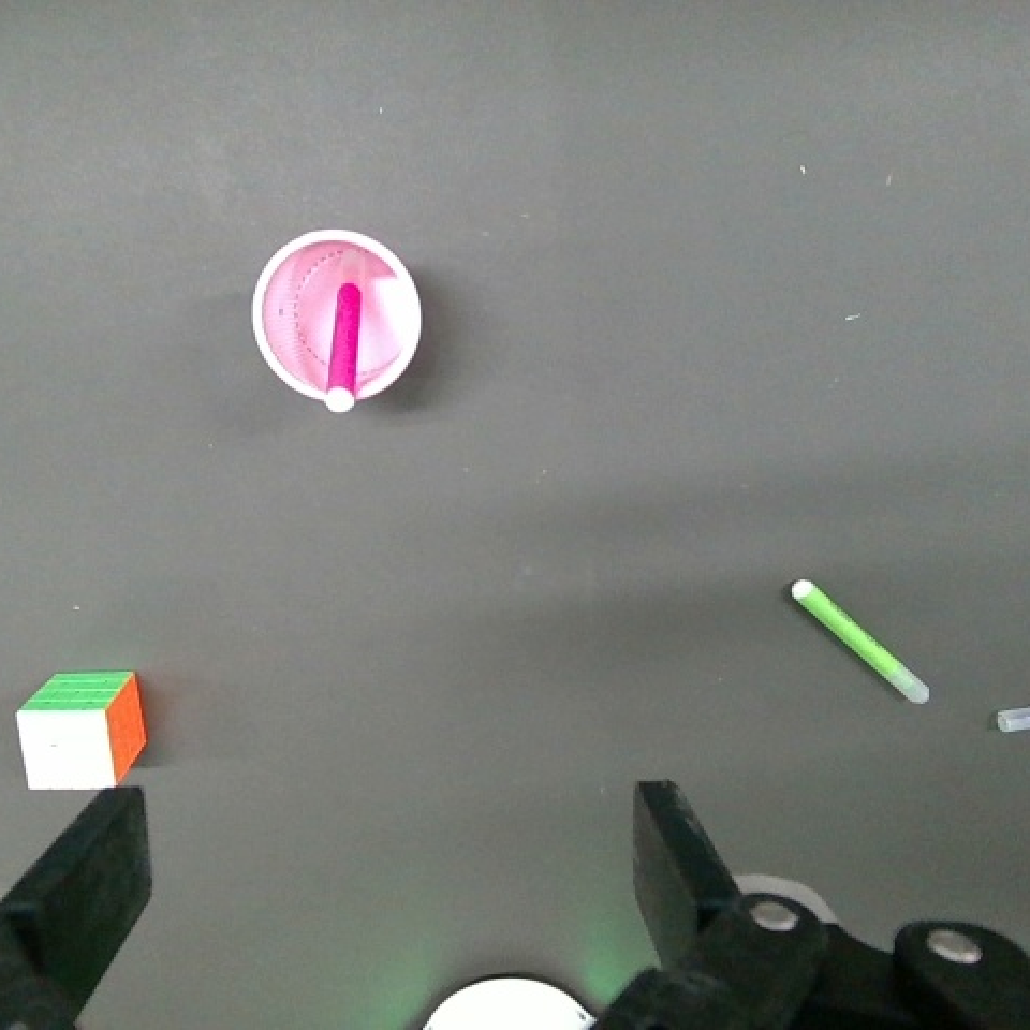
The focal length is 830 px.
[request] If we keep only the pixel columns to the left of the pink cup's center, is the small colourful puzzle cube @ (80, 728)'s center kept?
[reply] Yes
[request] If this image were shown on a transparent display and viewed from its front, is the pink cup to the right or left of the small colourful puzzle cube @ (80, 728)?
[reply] Right
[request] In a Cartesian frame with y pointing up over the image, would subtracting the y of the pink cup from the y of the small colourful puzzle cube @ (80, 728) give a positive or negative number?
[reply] Negative
